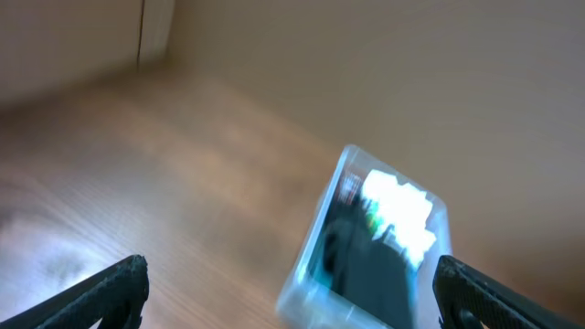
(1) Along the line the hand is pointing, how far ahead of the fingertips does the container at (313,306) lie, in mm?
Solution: 225 mm
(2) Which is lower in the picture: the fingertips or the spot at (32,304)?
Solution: The spot at (32,304)
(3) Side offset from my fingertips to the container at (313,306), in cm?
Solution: Right by 3.1 cm
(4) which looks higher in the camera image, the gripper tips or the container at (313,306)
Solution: The gripper tips
